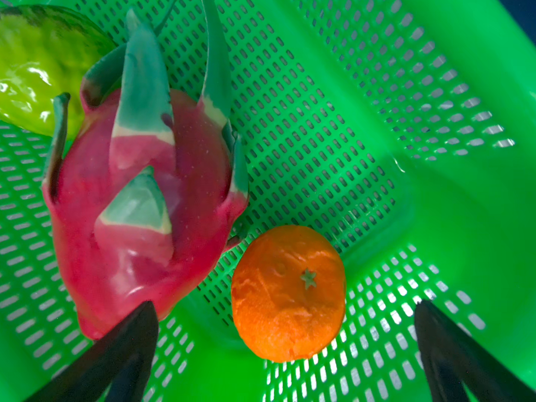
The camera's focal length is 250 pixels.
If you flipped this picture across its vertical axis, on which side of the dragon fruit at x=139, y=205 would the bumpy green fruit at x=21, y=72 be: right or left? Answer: Right.
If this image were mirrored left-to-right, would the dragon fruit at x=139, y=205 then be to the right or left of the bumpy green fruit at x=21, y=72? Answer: Left.
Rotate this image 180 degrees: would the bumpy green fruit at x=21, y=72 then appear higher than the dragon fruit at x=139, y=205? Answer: No.
